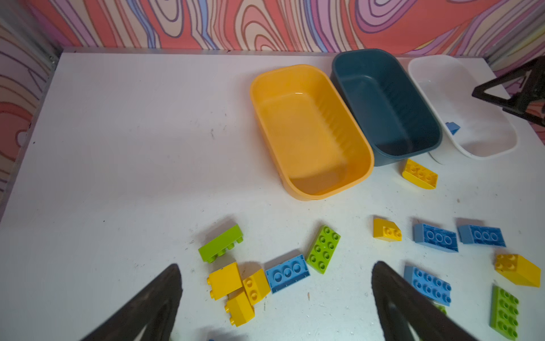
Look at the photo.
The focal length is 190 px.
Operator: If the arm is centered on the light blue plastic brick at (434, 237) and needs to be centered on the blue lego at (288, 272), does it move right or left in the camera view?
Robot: left
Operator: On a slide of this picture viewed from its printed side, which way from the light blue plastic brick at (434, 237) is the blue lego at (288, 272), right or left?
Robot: left
